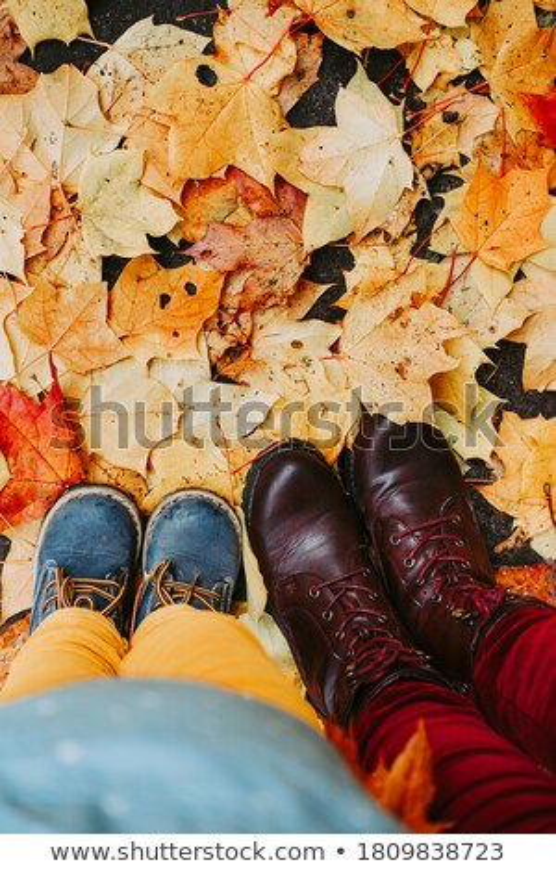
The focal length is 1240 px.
(1) What's the z-distance of the pair of blue sneakers at (126, 553) from the camera? Round it. Say it as you would aloud.
Solution: One hundred two centimetres
(2) Can you estimate how wide the blue sneaker at (88, 555) actually is? Round it. Say it as you would aloud.
Solution: Eight centimetres
(3) How wide do my fingers need to spread to hold the brown leather boot at (325, 580)? Round it. Say it as you would aloud.
Solution: Nine centimetres
(4) need distance the blue sneaker at (88, 555) to the brown leather boot at (325, 580)
Round it. Say it as you would aloud.
Solution: Nineteen centimetres
(5) how long the pair of blue sneakers at (126, 553) in real life
Round it. Say it as you would aloud.
Solution: Seventeen centimetres
